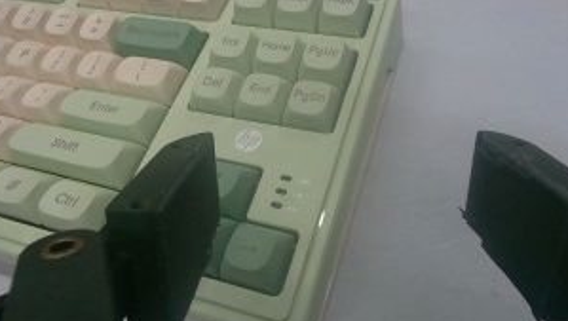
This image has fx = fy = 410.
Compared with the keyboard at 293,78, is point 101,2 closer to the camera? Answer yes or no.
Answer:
No
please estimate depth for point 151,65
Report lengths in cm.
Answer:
16.7cm
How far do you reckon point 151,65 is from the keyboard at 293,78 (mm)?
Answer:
57mm
